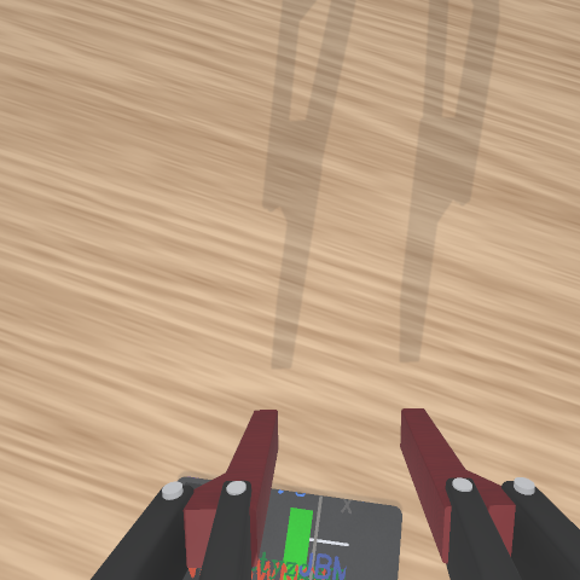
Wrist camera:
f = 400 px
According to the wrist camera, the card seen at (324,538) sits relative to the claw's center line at 4.2 centimeters down.
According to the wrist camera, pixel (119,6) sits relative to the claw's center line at 18.6 centimeters up.
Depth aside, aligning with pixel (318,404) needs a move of 0.8 centimeters left and 0.1 centimeters up.
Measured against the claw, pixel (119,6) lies left.
